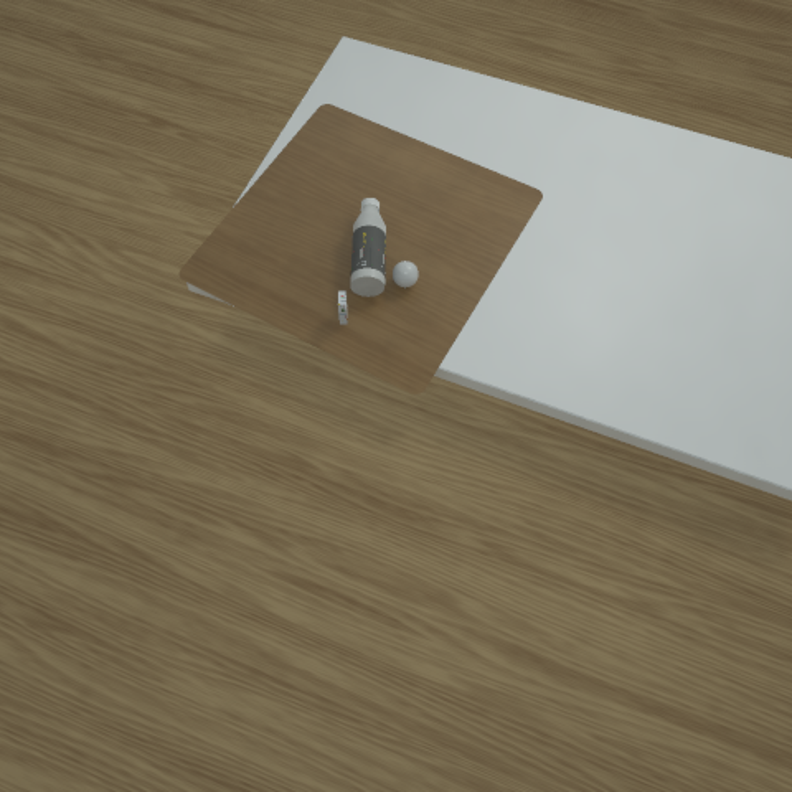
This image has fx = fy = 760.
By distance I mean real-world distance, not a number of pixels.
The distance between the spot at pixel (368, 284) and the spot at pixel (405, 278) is 56 mm.
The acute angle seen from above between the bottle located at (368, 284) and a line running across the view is 89°.
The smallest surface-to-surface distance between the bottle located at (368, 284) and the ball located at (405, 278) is 11 mm.
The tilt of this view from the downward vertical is 27°.
